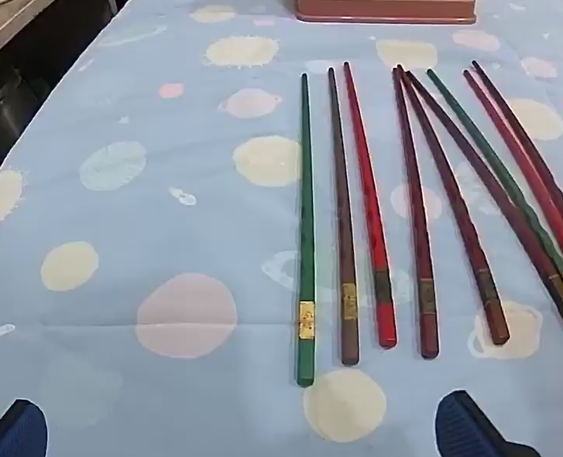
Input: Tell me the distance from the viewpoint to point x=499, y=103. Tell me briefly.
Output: Approximately 13 inches.
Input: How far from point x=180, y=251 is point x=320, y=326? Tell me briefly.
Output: About 3 inches.
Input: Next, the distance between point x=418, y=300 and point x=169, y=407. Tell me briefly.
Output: That's roughly 5 inches.
